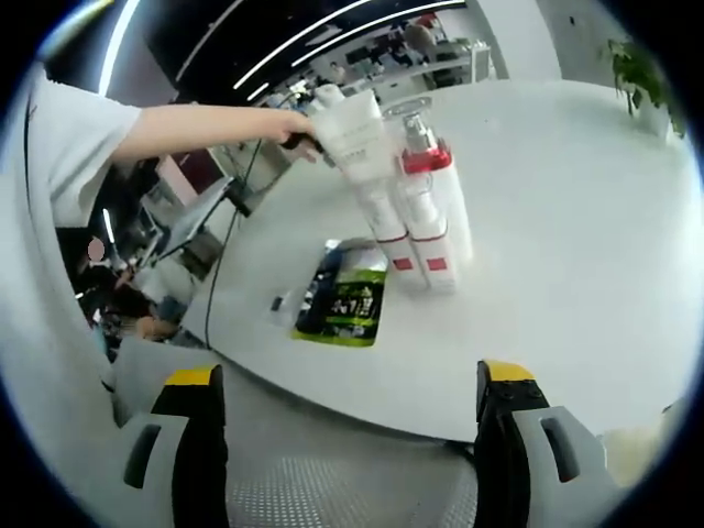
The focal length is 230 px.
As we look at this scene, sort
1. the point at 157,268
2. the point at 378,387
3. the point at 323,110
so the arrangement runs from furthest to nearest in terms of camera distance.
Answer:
the point at 157,268 > the point at 378,387 > the point at 323,110

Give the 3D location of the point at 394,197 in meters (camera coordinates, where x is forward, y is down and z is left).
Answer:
(0.158, -0.048, -0.032)

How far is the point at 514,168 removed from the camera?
271 millimetres

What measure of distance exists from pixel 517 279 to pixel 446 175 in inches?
4.95

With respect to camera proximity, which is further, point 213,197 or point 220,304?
point 213,197

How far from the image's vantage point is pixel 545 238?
187 millimetres

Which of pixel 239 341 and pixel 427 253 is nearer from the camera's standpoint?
pixel 427 253

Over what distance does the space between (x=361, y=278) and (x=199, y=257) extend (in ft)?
5.134

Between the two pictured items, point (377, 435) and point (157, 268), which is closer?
point (377, 435)

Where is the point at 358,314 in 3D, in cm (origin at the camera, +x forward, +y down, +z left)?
(25.3, 5.3, -1.0)

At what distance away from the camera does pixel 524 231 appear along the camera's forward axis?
20.7cm

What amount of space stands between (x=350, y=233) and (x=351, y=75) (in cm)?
422.1

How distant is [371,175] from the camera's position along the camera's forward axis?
182 mm

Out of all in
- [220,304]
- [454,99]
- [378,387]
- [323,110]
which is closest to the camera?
[323,110]

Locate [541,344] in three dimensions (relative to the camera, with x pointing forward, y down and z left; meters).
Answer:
(0.135, 0.066, -0.160)

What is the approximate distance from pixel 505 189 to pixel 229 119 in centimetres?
41.7

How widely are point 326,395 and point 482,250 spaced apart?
8.81 inches

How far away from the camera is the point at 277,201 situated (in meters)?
0.649

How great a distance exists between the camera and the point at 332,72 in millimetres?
3080

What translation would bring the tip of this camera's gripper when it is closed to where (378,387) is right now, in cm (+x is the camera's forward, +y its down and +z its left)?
(6.2, 5.5, -1.6)

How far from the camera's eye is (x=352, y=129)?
0.519ft

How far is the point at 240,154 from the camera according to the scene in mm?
3197

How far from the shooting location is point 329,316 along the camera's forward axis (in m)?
0.270

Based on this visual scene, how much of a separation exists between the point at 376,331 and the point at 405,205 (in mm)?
132

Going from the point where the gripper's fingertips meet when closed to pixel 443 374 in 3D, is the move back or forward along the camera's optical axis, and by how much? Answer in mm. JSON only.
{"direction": "forward", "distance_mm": 41}

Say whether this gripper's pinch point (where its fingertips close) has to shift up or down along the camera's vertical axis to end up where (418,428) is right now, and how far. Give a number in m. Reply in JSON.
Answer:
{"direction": "down", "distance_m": 0.076}

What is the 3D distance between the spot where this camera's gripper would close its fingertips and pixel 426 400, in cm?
8.5
